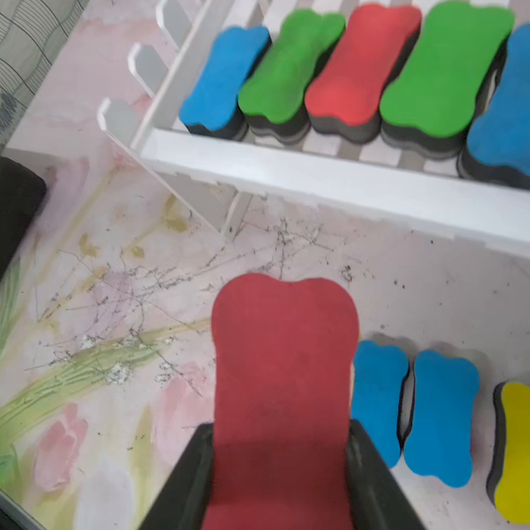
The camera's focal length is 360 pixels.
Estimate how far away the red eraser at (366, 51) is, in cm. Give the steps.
Actual size ≈ 7.0 cm
Opposite edges: (333, 132), (385, 6)
Apparent size = √((385 - 333)² + (132 - 6)²) = 136 px
Depth = focal length · actual size / apparent size = 360 · 7.0 / 136 = 18.5 cm
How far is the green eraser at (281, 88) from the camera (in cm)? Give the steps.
Actual size ≈ 7.2 cm
Opposite edges: (264, 135), (310, 10)
Apparent size = √((310 - 264)² + (135 - 10)²) = 133 px
Depth = focal length · actual size / apparent size = 360 · 7.2 / 133 = 19.5 cm
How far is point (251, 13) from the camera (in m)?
0.251
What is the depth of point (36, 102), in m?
0.540
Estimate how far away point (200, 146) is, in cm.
20.4
